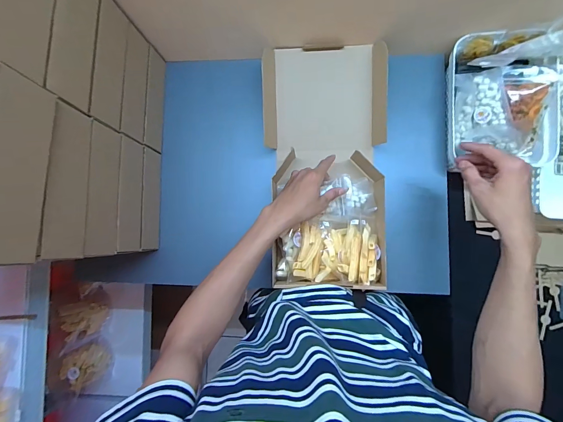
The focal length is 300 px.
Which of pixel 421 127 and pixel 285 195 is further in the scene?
pixel 421 127

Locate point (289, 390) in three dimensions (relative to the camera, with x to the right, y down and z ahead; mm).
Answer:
(8, 182, 309)

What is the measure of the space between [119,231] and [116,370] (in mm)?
710

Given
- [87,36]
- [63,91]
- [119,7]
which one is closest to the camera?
[63,91]

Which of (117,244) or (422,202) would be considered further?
(422,202)

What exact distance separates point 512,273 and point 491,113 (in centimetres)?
31.3

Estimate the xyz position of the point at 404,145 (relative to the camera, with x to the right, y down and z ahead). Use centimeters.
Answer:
(26.8, -14.2, 66.3)

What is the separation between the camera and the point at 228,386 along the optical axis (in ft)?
1.093

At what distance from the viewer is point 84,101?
445mm

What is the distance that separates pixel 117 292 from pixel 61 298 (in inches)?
8.57

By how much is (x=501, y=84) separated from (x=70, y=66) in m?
0.696

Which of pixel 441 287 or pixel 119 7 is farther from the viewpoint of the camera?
pixel 441 287

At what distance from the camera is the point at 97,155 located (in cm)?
47.3

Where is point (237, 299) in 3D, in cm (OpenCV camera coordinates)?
(-6.9, 13.9, 48.1)

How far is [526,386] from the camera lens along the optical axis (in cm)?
39.4

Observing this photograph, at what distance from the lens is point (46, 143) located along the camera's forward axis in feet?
1.220

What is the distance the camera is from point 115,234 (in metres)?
0.509

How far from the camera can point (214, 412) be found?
0.946 ft

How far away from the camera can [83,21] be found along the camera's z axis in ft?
1.448

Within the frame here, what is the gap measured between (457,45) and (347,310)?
0.546 m

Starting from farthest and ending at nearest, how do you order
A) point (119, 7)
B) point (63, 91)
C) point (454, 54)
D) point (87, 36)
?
point (454, 54) → point (119, 7) → point (87, 36) → point (63, 91)

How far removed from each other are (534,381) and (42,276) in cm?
83.3

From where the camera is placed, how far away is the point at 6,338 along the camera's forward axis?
22.03 inches
